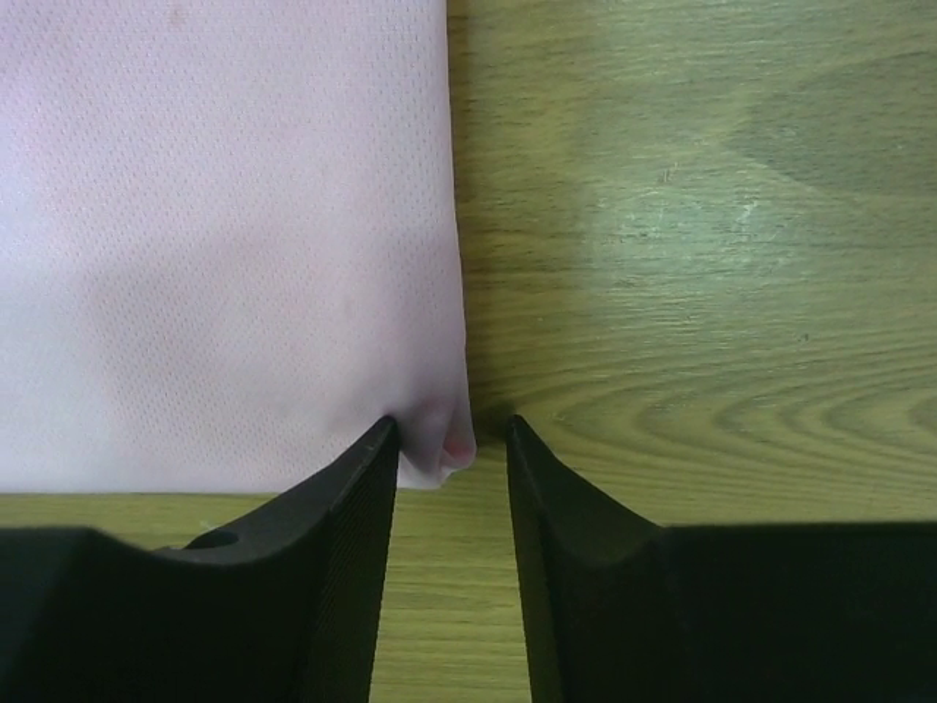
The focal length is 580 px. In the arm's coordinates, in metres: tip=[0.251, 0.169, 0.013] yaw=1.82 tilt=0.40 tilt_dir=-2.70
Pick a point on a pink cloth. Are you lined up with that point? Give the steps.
Pink cloth: pixel (232, 279)
Going straight down, the gripper lands at: (449, 430)
Offset right in the picture ≈ -0.047 m
Offset up in the picture ≈ 0.043 m
Picture right, in the arm's axes = (cos(yaw), sin(yaw)) = (cos(1.82), sin(1.82)) = (-0.247, 0.969)
Picture up, in the arm's axes = (-sin(yaw), cos(yaw)) = (-0.969, -0.247)
Move = offset right × picture right + offset up × picture up = -0.047 × (-0.247, 0.969) + 0.043 × (-0.969, -0.247) = (-0.030, -0.056) m
Target = tip + move = (0.251, 0.169) + (-0.030, -0.056) = (0.221, 0.113) m
Distance to move = √((-0.030)² + (-0.056)²) = 0.064 m
Lined up (within 0.02 m)? 0.064 ≥ 0.02, so no
